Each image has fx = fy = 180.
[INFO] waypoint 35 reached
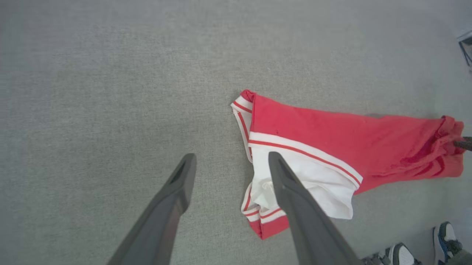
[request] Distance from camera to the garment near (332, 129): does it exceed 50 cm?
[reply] no
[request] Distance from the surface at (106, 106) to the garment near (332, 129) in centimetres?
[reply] 28.8
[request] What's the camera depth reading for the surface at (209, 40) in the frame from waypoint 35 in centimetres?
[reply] 24.5
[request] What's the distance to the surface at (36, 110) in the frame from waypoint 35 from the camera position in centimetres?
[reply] 18.3
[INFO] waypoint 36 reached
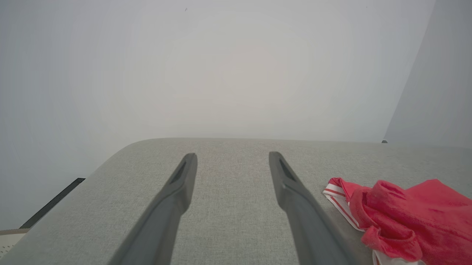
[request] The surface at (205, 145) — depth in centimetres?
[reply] 45.4
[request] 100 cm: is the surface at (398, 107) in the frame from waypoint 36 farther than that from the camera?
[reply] no
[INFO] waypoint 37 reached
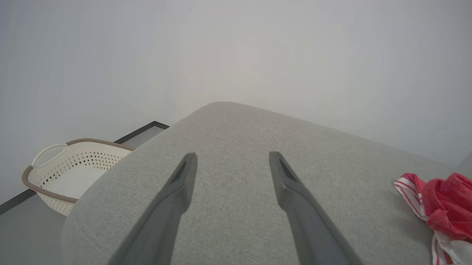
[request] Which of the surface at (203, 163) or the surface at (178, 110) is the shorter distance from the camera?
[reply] surface at (203, 163)
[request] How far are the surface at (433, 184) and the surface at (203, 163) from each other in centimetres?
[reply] 33.8
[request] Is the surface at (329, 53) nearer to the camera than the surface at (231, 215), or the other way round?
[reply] surface at (231, 215)
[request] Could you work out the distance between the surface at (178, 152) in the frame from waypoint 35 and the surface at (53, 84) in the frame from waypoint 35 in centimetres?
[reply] 15.7
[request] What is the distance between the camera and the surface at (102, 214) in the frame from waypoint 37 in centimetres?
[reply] 21.0
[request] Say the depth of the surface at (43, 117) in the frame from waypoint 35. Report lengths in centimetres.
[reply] 18.4
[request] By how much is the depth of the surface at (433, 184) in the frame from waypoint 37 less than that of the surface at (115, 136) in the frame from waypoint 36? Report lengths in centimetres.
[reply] 48.7
